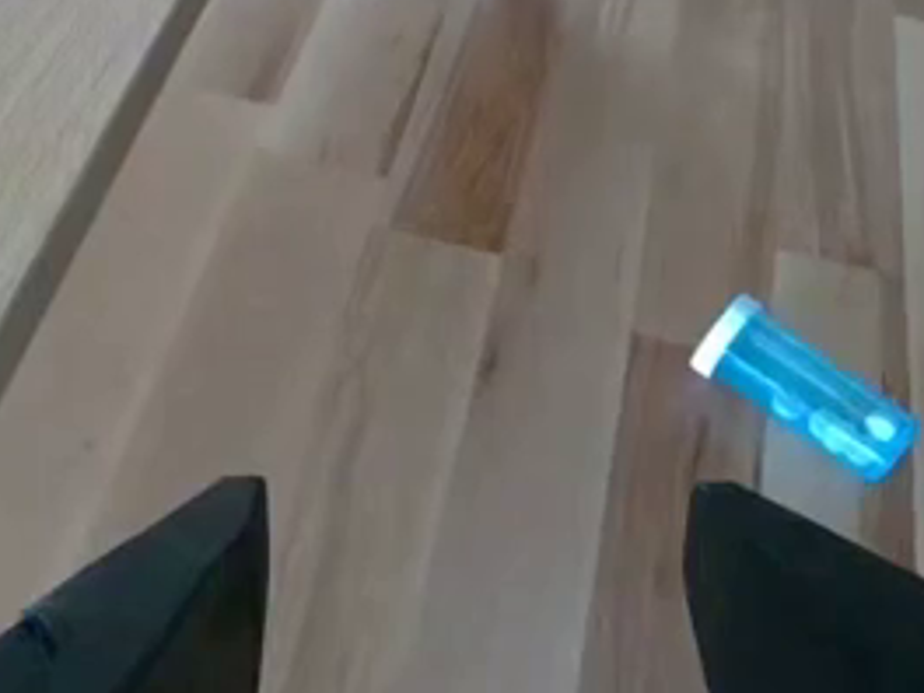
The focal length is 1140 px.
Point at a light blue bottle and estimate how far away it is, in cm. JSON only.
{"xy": [750, 358], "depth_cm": 33.2}
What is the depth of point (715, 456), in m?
0.33
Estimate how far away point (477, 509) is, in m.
0.32
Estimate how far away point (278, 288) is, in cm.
35.6
